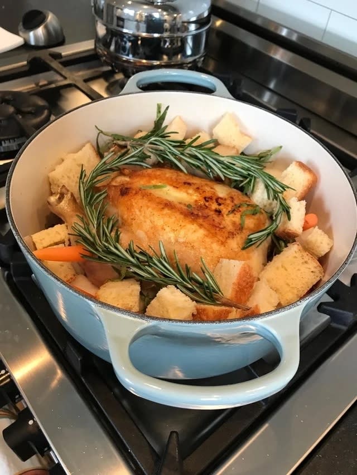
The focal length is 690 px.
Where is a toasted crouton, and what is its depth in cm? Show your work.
Location: (292, 273)
Endpoints: (273, 289), (312, 255)
Size in the image = sqrt((312 - 273)^2 + (289 - 255)^2) = 52 px
True size: about 4.4 cm
Depth = focal length * true size / size in the image = 690 * 4.4 / 52 = 58.4 cm
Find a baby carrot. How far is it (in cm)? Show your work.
Location: (62, 253)
Endpoints: (33, 254), (90, 253)
Size in the image = sqrt((90 - 33)^2 + (254 - 253)^2) = 57 px
True size: about 4.7 cm
Depth = focal length * true size / size in the image = 690 * 4.7 / 57 = 56.9 cm
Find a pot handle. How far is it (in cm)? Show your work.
Location: (204, 393)
Endpoints: (112, 363), (298, 362)
Size in the image = sqrt((298 - 112)^2 + (363 - 362)^2) = 186 px
True size: about 12.8 cm
Depth = focal length * true size / size in the image = 690 * 12.8 / 186 = 47.5 cm
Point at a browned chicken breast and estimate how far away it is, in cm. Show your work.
Location: (184, 216)
Endpoints: (107, 190), (266, 246)
Size in the image = sqrt((266 - 107)^2 + (246 - 190)^2) = 169 px
True size: about 14.8 cm
Depth = focal length * true size / size in the image = 690 * 14.8 / 169 = 60.4 cm
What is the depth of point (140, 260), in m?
0.577
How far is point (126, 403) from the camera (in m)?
0.565
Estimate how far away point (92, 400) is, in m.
0.558
